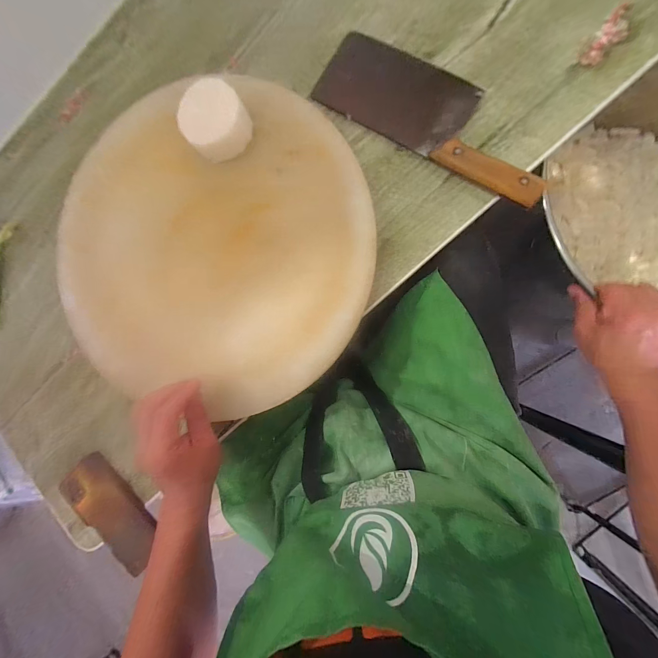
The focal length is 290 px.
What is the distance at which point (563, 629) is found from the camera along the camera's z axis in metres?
0.151

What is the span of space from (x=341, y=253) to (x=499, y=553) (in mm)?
294

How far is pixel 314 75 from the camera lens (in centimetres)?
36.1

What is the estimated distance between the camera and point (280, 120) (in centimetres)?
34.0

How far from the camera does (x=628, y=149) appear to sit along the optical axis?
57.6 cm

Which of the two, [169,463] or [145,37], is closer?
[169,463]

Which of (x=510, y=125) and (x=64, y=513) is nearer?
(x=510, y=125)

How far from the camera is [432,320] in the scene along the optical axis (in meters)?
0.367

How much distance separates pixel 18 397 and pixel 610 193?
3.531ft

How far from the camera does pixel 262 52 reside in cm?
37.0

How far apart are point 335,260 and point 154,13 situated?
42.3cm

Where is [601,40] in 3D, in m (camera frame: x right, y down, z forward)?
(0.287, -0.304, 0.314)

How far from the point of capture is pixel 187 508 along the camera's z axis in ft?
0.988

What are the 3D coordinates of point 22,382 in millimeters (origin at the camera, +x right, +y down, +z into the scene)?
(-458, 81, 437)

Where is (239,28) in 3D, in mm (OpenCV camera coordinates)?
(-114, -383, 381)

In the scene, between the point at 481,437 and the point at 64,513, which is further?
the point at 64,513

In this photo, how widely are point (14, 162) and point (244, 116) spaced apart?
382 mm

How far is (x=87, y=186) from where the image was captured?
0.376m

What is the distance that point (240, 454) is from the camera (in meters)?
0.428

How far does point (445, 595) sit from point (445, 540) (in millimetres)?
35

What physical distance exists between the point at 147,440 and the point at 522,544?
319mm

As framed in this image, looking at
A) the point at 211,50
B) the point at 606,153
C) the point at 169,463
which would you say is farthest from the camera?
the point at 606,153

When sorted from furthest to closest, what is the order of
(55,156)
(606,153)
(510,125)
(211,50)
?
(606,153)
(55,156)
(211,50)
(510,125)
